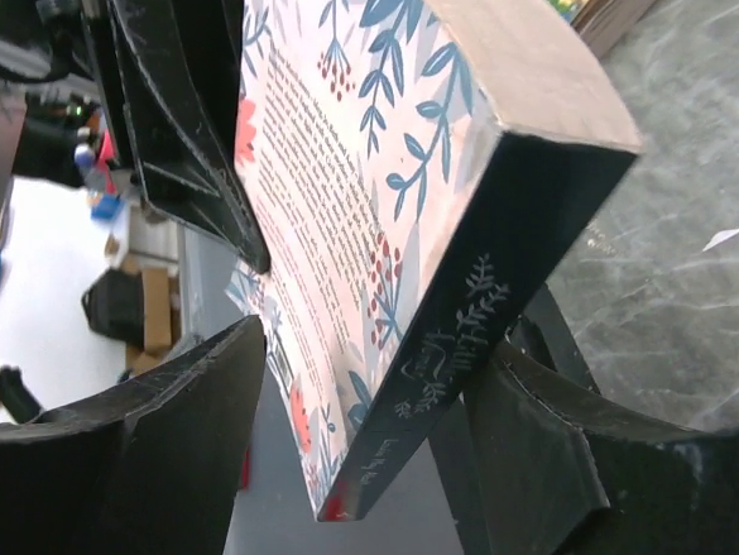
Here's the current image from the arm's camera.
Weighing point (528, 162) against point (140, 250) for camera distance, the nearer is point (528, 162).
Looking at point (330, 259) and point (474, 81), the camera sits closer to point (474, 81).
In this image, the depth of point (335, 405) is roughly 16 centimeters.
Point (82, 325) is at a depth of 219 centimeters.
The camera sees point (638, 82) at a depth of 37 centimeters.
